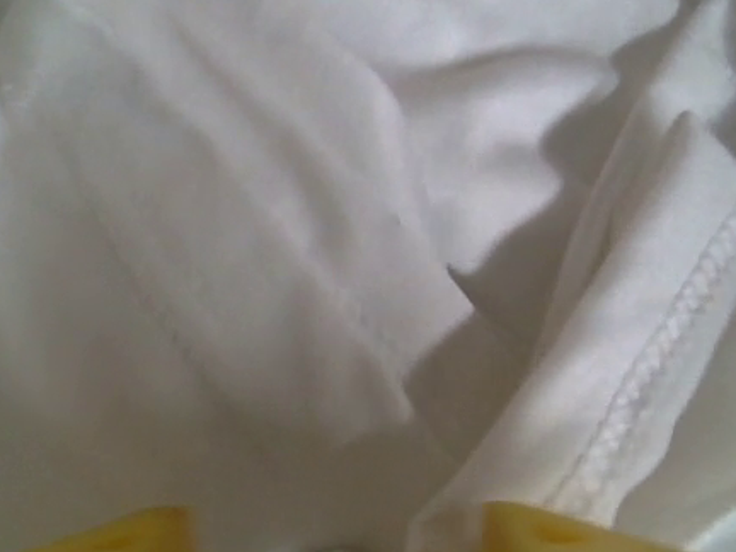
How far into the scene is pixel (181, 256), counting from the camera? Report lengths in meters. Approx. 0.122m.
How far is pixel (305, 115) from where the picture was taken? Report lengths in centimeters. Approx. 13.4cm.
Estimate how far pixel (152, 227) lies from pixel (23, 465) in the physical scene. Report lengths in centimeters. Approx. 4.7cm.
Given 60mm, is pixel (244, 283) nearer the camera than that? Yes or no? No.
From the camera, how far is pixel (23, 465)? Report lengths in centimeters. Approx. 10.9cm.
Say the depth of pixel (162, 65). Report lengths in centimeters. Approx. 12.8cm.
